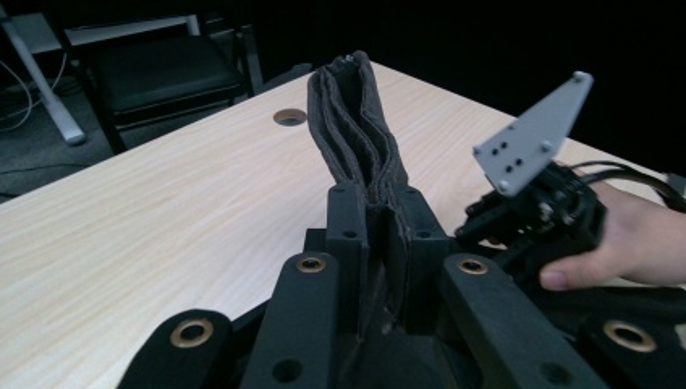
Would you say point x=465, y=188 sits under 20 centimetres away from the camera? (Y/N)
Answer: N.
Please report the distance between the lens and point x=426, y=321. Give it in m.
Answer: 0.08
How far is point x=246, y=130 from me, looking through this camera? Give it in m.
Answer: 0.49
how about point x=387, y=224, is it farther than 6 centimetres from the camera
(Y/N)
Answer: Y.
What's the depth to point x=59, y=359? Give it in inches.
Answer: 10
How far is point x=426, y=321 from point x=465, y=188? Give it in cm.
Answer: 36
